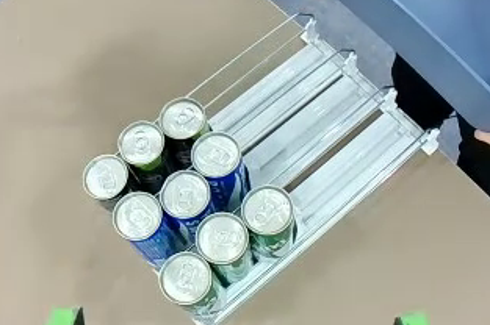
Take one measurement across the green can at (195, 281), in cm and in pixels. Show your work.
True span ≈ 4.7 cm
Endpoints: (175, 302), (210, 268)
Apparent span = √((210 - 175)² + (302 - 268)²) = 49 px
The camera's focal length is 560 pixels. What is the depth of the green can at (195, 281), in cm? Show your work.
Depth = focal length × true span / apparent span = 560 × 4.7 / 49 = 53.7 cm
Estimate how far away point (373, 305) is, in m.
0.638
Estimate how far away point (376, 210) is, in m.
0.680
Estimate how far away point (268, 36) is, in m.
0.791
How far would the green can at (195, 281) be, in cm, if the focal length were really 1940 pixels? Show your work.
Depth = focal length × true span / apparent span = 1940 × 4.7 / 49 = 186.1 cm
